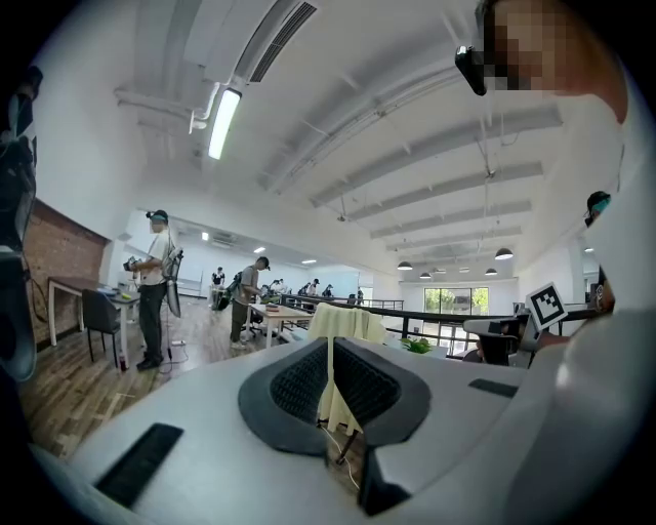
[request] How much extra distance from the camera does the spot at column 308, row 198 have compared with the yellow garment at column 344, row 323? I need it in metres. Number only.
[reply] 3.66
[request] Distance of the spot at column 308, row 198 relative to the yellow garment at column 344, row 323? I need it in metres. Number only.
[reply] 4.30
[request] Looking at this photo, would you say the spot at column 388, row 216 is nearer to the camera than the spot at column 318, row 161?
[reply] no
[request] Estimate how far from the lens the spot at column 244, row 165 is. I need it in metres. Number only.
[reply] 2.74
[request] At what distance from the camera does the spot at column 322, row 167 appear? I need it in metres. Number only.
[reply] 3.03
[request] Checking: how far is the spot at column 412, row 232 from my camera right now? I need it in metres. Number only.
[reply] 5.48
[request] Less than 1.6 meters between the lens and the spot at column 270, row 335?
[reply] no
